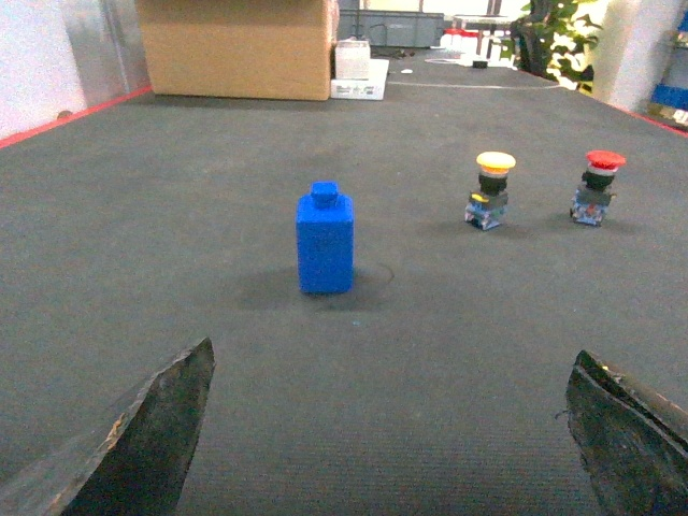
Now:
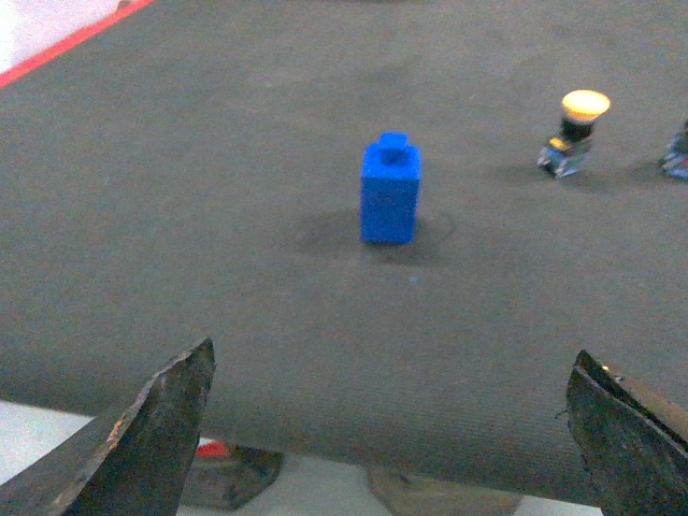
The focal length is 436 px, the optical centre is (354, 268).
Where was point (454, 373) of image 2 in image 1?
[407, 408]
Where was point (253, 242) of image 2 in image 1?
[186, 301]
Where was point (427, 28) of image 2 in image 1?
[353, 127]
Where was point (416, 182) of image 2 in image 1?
[349, 225]
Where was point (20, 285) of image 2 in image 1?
out of view
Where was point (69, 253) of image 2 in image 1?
out of view
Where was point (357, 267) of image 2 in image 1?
[298, 316]
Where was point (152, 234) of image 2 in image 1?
[73, 302]
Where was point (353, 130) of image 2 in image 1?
[288, 203]
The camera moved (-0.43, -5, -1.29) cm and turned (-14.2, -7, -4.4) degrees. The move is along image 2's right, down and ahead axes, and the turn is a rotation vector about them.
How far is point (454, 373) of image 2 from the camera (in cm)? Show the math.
In image 1: (407, 408)
Lens distortion: small
Without the rotation = (407, 408) rotated by (14.2, 7, 4.4) degrees = (452, 303)
Disparity in y = 303 − 373 = -70 px
Pixels from centre = 303 − 268 = 35 px
Depth = (focal length × move down − pixels from centre × move ahead) / disparity = (436 × (-5) − 35 × (-1.29)) / (-70) = (-2180 − (-45.15)) / (-70) = -2134.85 / (-70) = 30.5 cm
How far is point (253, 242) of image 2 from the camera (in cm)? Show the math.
In image 1: (186, 301)
Lens distortion: small
Without the rotation = (186, 301) rotated by (14.2, 7, 4.4) degrees = (245, 182)
Disparity in y = 182 − 242 = -60 px
Pixels from centre = 182 − 268 = -86 px
Depth = (focal length × move down − pixels from centre × move ahead) / disparity = (436 × (-5) − (-86) × (-1.29)) / (-60) = (-2180 − 110.94) / (-60) = -2290.94 / (-60) = 38.2 cm
